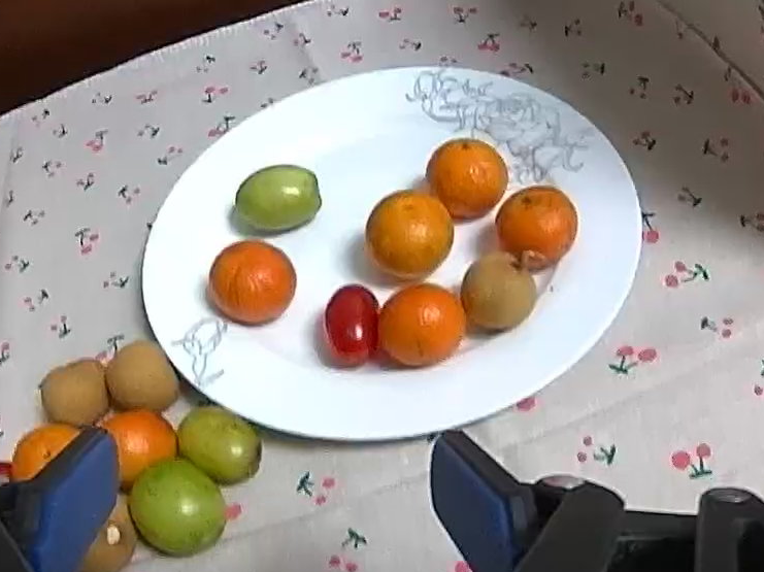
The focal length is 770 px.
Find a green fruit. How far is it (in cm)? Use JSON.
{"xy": [275, 198], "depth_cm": 32.0}
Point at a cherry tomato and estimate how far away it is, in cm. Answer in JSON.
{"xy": [351, 326], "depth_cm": 26.8}
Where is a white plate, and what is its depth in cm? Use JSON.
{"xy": [557, 318], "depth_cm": 25.6}
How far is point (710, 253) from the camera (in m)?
0.266
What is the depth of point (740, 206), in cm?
27.6
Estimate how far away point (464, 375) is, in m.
0.252
